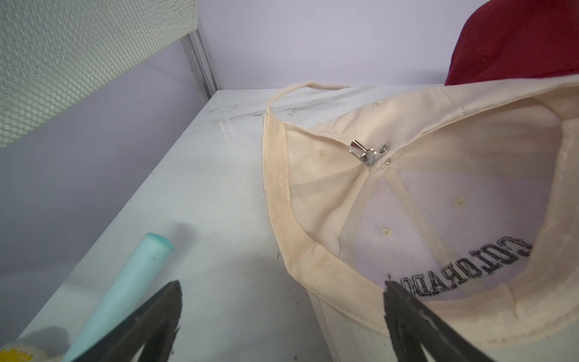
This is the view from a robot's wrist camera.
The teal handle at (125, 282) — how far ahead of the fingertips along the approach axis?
about 0.037 m
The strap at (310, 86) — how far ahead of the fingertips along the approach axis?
about 0.359 m
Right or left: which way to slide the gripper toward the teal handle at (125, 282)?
left
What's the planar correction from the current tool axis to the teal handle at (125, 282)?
left 0.115 m, down 0.041 m
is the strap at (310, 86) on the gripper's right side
yes
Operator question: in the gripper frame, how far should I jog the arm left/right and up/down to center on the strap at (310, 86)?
right 0.049 m, up 0.060 m
